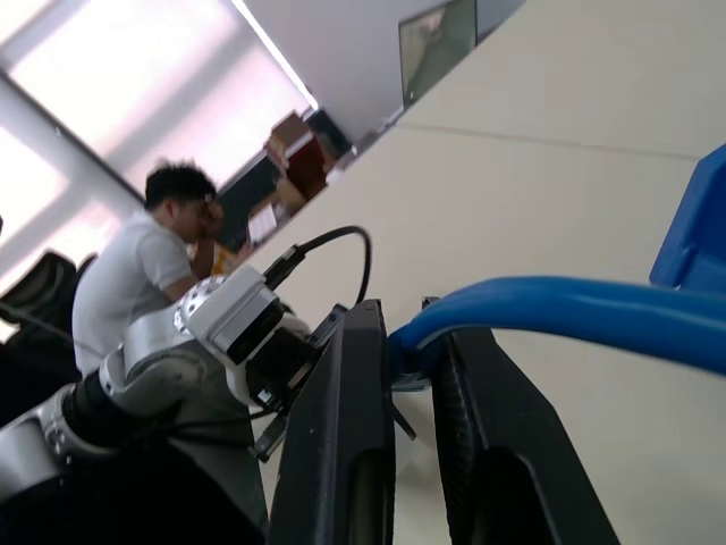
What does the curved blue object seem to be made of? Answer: Smooth, glossy plastic
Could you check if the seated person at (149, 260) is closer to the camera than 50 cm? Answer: no
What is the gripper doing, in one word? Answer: Grasping
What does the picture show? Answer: A black gripper holds a curved blue object over a pale table, with another robot arm and a person in a white shirt sitting in the background.
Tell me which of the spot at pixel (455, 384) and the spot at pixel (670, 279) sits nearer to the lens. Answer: spot at pixel (455, 384)
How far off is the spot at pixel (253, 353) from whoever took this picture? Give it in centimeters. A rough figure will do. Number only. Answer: 25
